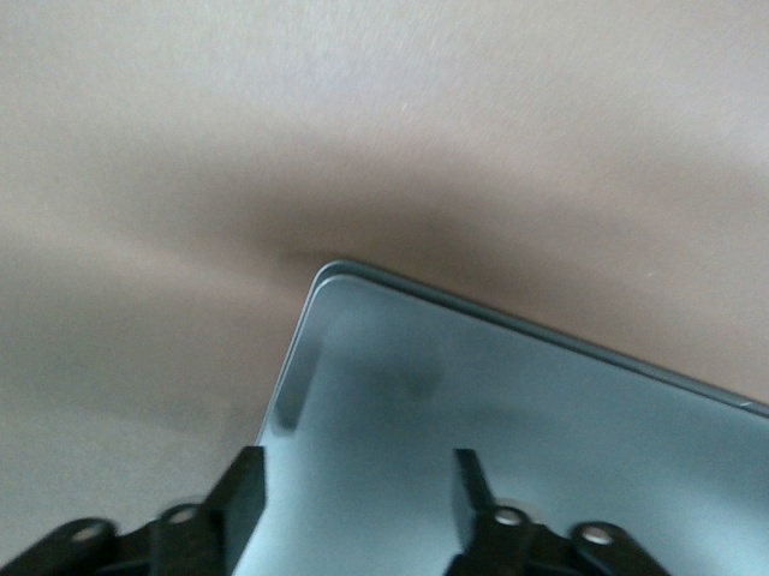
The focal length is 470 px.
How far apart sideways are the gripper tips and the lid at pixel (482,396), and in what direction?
right: 4.6 centimetres
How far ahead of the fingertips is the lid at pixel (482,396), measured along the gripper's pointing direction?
~1.2 centimetres
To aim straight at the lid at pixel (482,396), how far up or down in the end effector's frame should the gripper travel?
up: 2.3 centimetres
